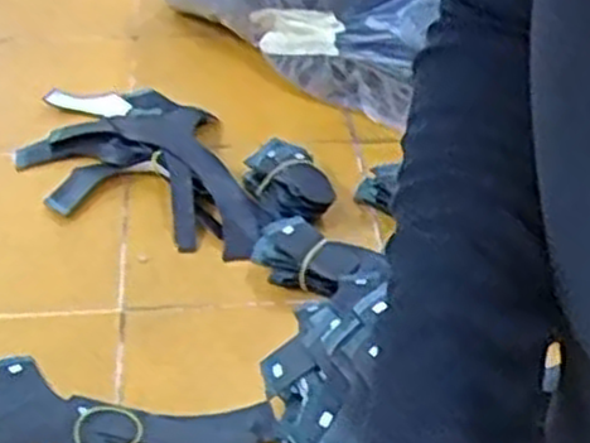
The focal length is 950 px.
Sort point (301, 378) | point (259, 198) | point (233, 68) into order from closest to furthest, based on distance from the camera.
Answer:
1. point (301, 378)
2. point (259, 198)
3. point (233, 68)

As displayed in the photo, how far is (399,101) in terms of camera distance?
82.2cm

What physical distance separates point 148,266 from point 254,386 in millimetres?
146

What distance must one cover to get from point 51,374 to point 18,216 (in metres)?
0.18

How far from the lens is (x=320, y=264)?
26.09 inches

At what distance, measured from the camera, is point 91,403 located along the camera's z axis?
1.987 feet

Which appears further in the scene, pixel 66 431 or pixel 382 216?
pixel 382 216

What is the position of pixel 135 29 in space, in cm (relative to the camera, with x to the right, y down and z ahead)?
(-16.5, -19.7, 98.6)

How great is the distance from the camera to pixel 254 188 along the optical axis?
0.79 m

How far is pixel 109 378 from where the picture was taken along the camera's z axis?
62.8 centimetres

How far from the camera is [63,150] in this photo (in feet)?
2.68

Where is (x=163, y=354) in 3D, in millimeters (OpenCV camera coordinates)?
(-90, 91, 642)

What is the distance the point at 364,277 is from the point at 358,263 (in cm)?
2.3

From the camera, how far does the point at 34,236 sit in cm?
74.3

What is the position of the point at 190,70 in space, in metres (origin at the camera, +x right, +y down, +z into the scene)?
(-0.103, -0.148, 0.942)

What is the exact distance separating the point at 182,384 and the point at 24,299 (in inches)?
6.10

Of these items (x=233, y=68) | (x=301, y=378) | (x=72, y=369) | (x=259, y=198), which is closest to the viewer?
(x=301, y=378)

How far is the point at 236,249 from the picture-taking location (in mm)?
718

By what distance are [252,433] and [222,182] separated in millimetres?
241

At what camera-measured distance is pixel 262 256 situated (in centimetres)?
70.2

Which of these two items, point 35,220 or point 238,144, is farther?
point 238,144

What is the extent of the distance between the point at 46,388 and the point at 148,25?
496 mm
